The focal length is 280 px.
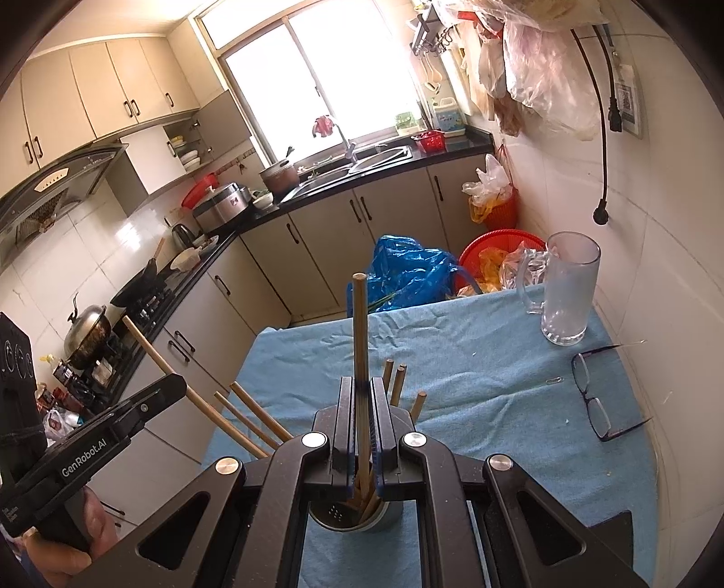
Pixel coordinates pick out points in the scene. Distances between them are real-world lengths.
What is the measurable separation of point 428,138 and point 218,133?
1440 millimetres

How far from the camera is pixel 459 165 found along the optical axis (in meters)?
1.074

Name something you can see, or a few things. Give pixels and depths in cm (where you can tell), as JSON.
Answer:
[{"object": "blue cloth", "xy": [475, 362], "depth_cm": 38.2}, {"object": "glass mug", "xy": [568, 294]}, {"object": "metal holder", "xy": [358, 516], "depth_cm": 21.4}]

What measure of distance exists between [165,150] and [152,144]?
0.115m

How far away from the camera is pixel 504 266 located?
0.738 metres

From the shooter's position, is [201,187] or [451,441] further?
[201,187]

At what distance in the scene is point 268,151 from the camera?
1.671 metres

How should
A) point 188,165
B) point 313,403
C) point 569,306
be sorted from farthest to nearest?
point 188,165, point 313,403, point 569,306

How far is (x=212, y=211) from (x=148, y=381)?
99.1cm

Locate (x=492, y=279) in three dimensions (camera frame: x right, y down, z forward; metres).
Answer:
(0.401, -0.099, 0.752)

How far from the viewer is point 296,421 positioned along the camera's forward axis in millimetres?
418

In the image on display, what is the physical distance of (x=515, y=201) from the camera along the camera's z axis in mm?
930

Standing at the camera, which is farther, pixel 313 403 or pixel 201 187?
pixel 201 187

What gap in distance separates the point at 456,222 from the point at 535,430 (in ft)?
3.901

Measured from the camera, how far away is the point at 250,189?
5.829ft

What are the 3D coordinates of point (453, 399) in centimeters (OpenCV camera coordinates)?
(13.2, 11.9, 35.2)

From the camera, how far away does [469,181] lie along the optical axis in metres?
1.113

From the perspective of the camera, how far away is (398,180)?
3.865 feet
